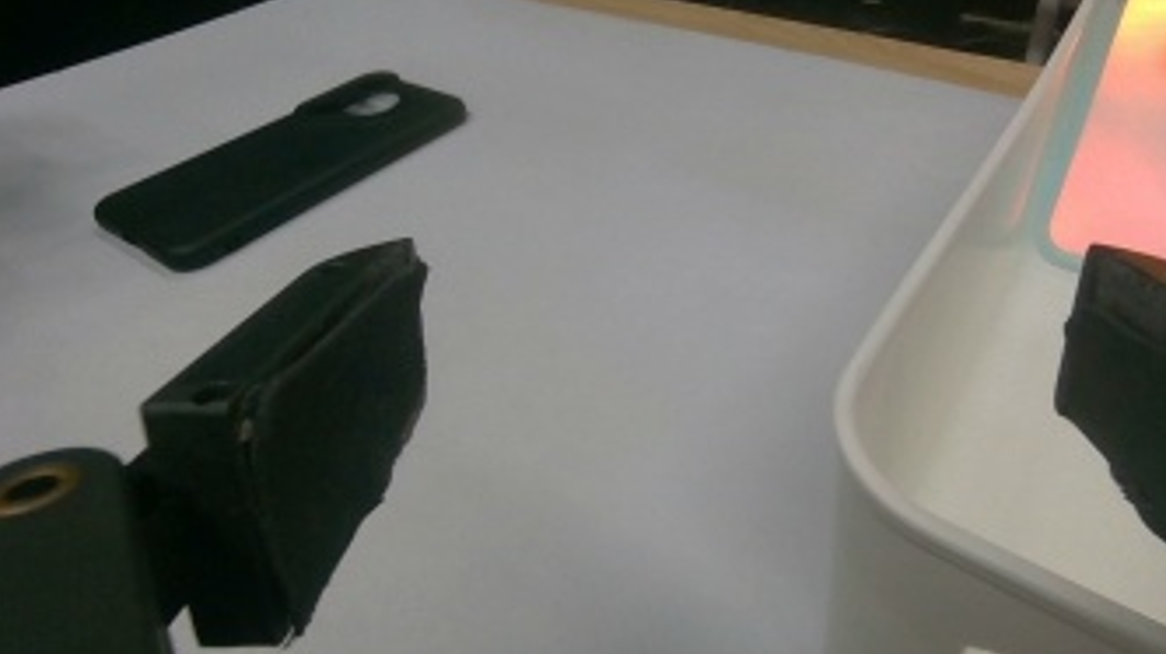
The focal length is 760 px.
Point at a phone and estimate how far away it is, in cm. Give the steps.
Location: (225, 197)
Edge pixels: (131, 243), (440, 94)
Apparent span = √((440 - 131)² + (243 - 94)²) = 343 px
Real span ≈ 16.0 cm
Distance = focal length × real span / apparent span = 760 × 16.0 / 343 = 35.5 cm
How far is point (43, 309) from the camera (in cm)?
29.2
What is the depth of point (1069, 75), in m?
0.272
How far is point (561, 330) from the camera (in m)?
0.272
